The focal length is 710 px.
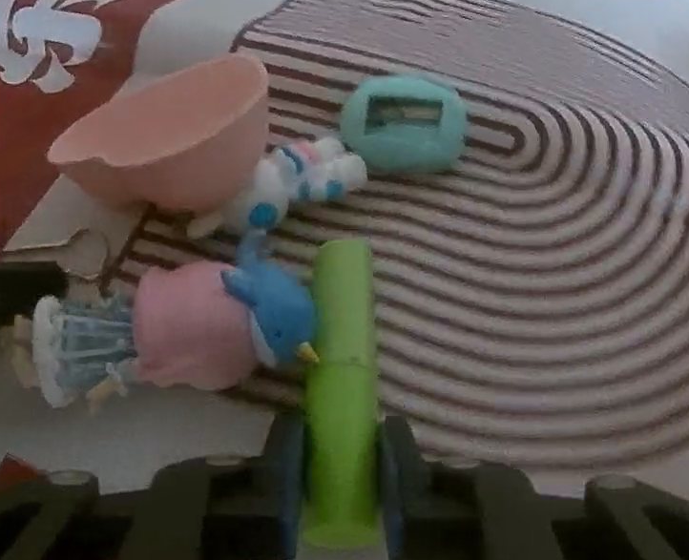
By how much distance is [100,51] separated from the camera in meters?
0.247

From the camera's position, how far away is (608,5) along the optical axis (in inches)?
12.00

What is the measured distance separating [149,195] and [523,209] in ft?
0.371

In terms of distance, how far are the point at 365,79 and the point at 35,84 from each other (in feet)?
0.404

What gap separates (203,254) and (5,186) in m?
0.076

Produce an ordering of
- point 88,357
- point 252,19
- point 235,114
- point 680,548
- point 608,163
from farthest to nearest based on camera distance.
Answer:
point 252,19
point 608,163
point 235,114
point 88,357
point 680,548

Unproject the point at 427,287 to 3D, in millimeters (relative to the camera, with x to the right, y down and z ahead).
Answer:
(23, 2, 198)

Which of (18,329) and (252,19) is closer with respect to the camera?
(18,329)

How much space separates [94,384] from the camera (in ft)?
0.535

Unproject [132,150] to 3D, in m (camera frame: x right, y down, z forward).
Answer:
(-0.061, -0.037, 0.195)

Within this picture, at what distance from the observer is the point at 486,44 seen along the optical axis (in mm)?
268

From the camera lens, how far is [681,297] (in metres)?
0.202

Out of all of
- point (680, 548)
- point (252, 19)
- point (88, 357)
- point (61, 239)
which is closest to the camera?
point (680, 548)

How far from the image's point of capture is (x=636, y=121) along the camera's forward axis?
0.245 m

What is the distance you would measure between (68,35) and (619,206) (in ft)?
0.691

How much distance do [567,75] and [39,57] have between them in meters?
0.206

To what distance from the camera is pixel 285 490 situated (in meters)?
0.099

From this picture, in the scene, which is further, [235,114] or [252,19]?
[252,19]

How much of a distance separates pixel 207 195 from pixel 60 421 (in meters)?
0.072

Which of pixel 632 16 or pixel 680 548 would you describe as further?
pixel 632 16

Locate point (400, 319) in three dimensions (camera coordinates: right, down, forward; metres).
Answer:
(0.015, 0.011, 0.192)

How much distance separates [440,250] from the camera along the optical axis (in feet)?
0.678

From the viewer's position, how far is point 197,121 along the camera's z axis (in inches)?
7.70
